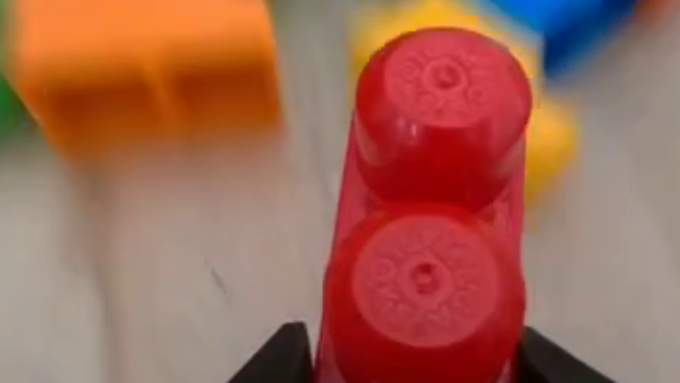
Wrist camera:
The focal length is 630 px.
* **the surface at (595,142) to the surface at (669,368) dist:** 2.6 in
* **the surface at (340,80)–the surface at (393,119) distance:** 4.0 in
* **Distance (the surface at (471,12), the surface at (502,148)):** 3.3 in
